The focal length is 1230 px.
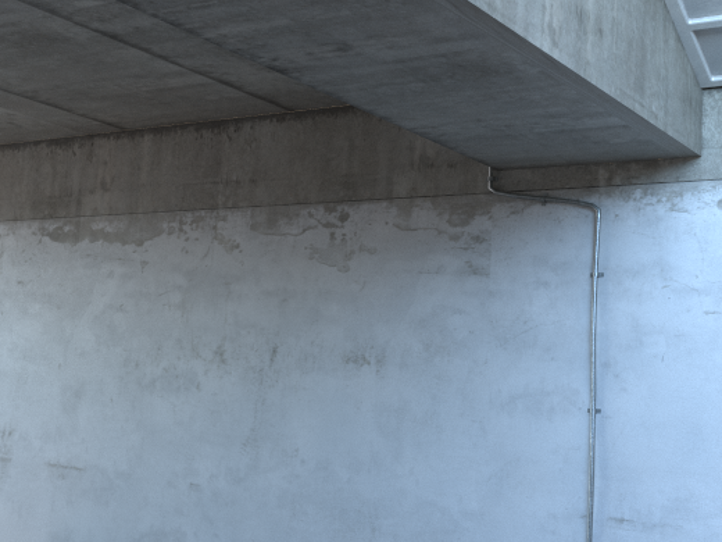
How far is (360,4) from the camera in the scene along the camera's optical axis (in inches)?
167

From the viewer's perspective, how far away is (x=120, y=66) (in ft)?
22.4

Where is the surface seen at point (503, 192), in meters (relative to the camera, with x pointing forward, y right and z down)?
(6.88, 0.77, -0.43)

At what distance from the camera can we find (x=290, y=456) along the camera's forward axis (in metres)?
7.40

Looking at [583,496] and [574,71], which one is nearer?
[574,71]

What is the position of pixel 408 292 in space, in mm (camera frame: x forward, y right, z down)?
(7131, 268, 122)

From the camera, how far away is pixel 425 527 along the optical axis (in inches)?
272

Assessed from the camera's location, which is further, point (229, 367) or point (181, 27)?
point (229, 367)

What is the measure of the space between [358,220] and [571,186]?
1.31 meters

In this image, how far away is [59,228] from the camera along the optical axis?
8.66 m

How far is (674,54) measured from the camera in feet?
19.8

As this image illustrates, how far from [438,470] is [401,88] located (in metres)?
2.48

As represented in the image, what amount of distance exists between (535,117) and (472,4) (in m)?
1.58

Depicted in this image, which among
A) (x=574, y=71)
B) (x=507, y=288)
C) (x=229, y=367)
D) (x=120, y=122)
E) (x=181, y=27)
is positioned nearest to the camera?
(x=181, y=27)

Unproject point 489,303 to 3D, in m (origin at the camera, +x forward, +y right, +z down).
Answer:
(6.87, 0.69, 0.18)

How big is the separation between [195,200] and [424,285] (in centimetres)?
181

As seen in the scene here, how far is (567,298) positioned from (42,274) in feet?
12.9

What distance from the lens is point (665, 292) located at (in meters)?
6.38

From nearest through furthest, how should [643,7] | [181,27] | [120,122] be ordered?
[181,27] → [643,7] → [120,122]

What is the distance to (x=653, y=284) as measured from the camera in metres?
6.42

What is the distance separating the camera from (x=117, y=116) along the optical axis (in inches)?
316

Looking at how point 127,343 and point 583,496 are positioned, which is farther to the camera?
point 127,343

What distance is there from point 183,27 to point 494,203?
282 centimetres
